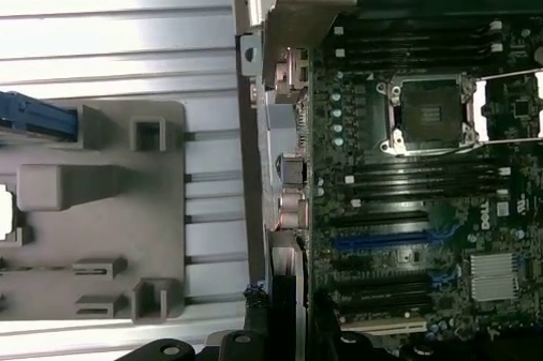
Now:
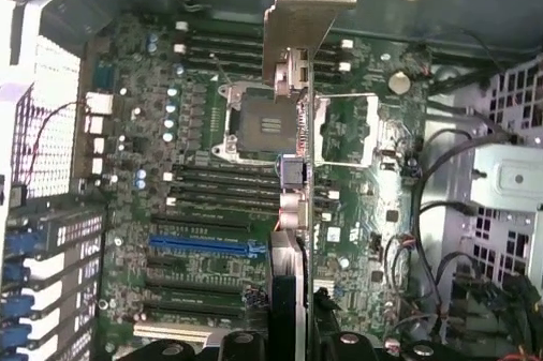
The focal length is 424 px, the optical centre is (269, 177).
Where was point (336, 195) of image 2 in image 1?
[507, 171]
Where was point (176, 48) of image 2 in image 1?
[338, 53]
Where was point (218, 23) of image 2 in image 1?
[368, 23]
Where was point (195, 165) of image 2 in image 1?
[365, 164]
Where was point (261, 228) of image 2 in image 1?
[437, 215]
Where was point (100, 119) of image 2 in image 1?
hidden
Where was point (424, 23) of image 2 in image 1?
out of view
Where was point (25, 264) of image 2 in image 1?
hidden
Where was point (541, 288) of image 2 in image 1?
out of view
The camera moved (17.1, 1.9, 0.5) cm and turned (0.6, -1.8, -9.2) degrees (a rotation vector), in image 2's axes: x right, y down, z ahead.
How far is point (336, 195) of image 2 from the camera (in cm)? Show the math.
Match in image 1: (507, 171)
Lens distortion: small
Corrected for the turn = (507, 171) rotated by (-0.6, 1.8, 9.2) degrees = (522, 215)
Parallax in x = 522 - 336 = 186 px
Pixels from centre = 522 - 269 = 253 px
Depth = (focal length * move right - pixels from centre * move ahead) / parallax = (424 * 17.1 - 253 * 0.5) / 186 = (7250.4 - 126.5) / 186 = 7123.9 / 186 = 38.3 cm
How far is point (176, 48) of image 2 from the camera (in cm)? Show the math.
Match in image 1: (338, 53)
Lens distortion: small
Corrected for the turn = (338, 53) rotated by (-0.6, 1.8, 9.2) degrees = (370, 71)
Parallax in x = 370 - 176 = 194 px
Pixels from centre = 370 - 269 = 101 px
Depth = (focal length * move right - pixels from centre * move ahead) / parallax = (424 * 17.1 - 101 * 0.5) / 194 = (7250.4 - 50.5) / 194 = 7199.9 / 194 = 37.1 cm
